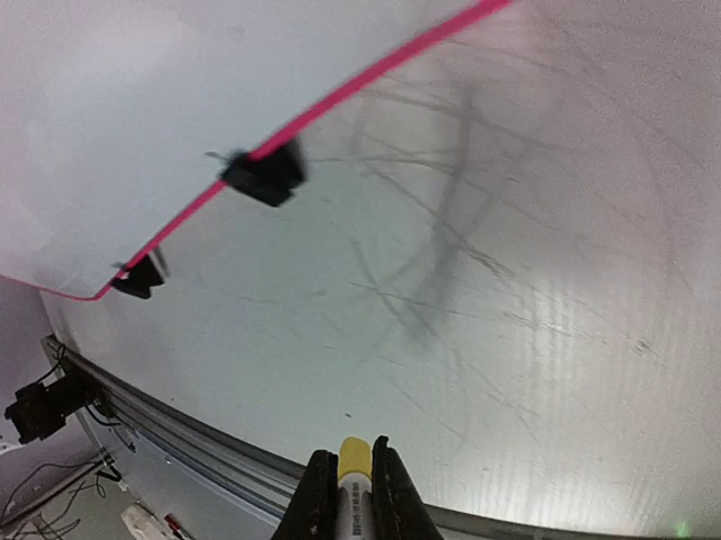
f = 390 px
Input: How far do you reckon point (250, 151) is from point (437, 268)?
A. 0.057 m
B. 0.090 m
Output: B. 0.090 m
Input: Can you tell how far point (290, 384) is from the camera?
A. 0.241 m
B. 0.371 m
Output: A. 0.241 m
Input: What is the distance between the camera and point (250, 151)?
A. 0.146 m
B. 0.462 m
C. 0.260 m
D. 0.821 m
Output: A. 0.146 m
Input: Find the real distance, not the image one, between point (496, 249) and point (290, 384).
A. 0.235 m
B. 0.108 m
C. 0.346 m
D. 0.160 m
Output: D. 0.160 m
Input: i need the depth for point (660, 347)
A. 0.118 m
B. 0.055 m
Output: A. 0.118 m
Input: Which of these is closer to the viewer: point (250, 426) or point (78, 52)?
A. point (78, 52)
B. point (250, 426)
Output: A. point (78, 52)
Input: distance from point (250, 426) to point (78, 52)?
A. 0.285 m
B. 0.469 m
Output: A. 0.285 m
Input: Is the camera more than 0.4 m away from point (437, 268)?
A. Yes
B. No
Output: B. No
